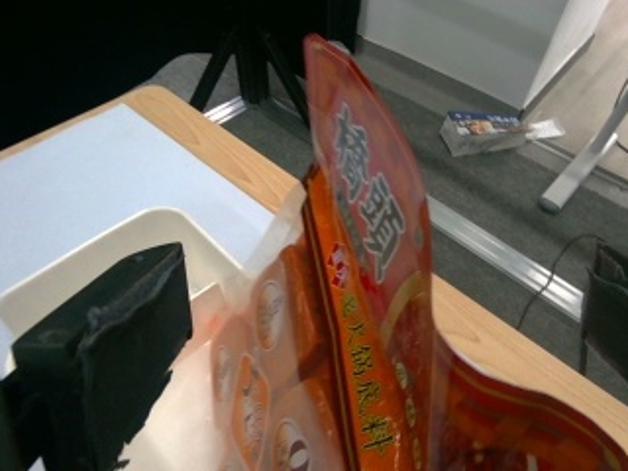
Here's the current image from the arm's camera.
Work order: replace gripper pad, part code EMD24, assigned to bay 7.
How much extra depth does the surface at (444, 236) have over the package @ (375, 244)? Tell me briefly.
Looks like 1.10 m.

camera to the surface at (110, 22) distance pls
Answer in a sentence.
The surface at (110, 22) sits about 1.18 m away.

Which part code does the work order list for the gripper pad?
EMD24

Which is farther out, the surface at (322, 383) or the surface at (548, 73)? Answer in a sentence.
The farther one is the surface at (548, 73).

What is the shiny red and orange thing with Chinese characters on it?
It is a set of plastic food packets, one of them labelled as hot pot seasoning.

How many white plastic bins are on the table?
Just one.

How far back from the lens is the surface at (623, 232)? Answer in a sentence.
I'd say 1.26 m.

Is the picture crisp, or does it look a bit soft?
It looks a bit soft and low in resolution, though the larger printed characters can still be read.

